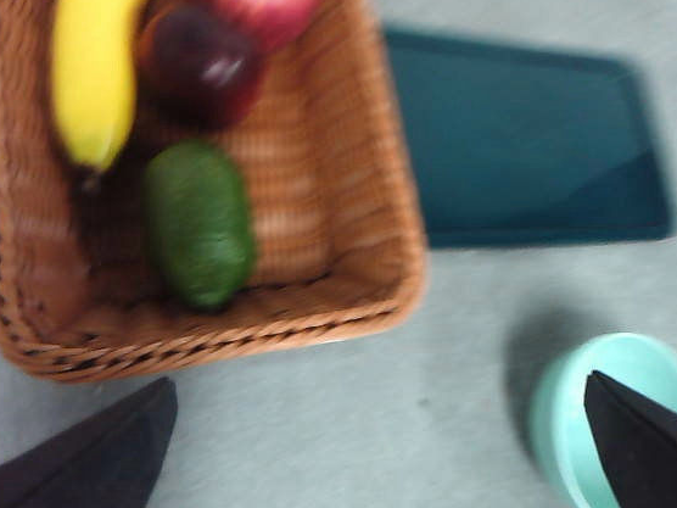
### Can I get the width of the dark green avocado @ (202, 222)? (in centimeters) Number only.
4.9

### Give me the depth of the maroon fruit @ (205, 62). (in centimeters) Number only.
26.8

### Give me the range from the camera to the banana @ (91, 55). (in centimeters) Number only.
26.7

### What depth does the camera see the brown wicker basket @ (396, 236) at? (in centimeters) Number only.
29.5

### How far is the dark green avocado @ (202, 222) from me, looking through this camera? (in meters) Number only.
0.265

